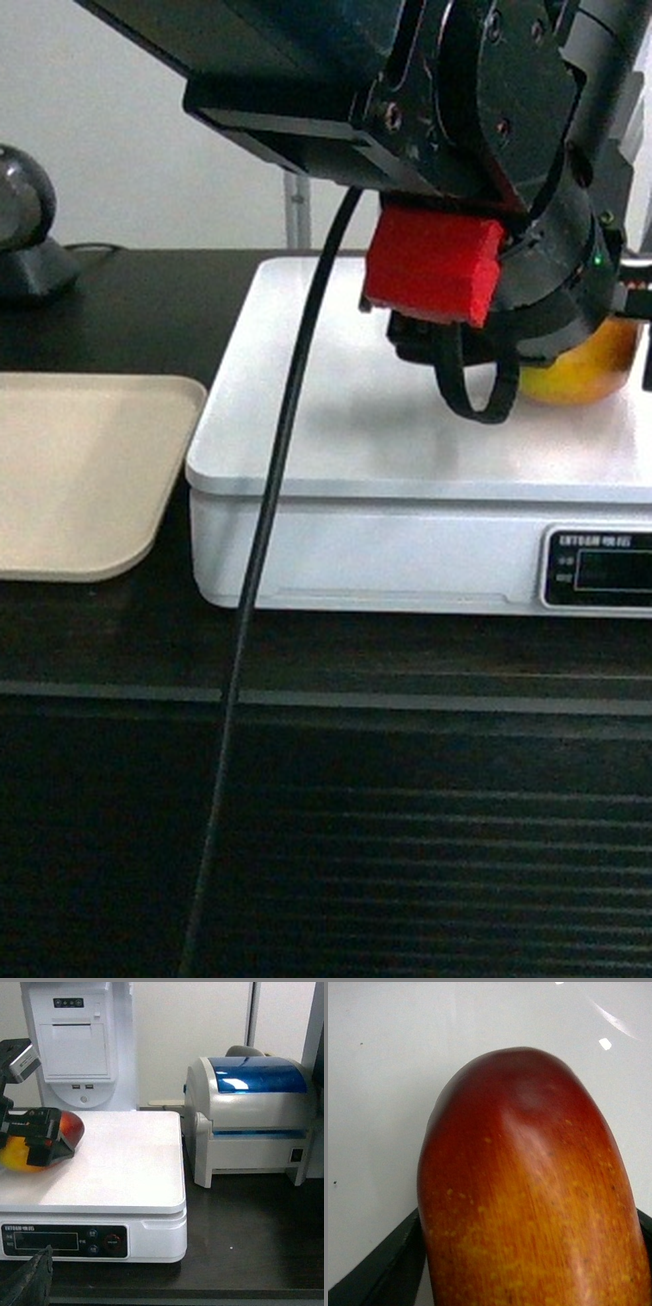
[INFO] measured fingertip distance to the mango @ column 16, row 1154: 0.31 m.
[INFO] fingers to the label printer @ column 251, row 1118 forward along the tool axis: 0.39 m.
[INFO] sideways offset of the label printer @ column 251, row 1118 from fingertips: 0.11 m to the right.
